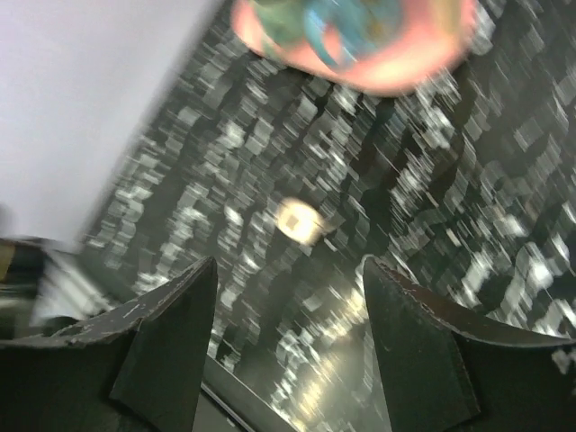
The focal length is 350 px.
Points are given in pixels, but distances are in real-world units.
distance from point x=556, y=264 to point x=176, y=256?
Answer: 47.5 cm
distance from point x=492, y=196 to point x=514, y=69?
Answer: 15.6 cm
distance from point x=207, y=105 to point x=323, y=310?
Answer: 42.2 cm
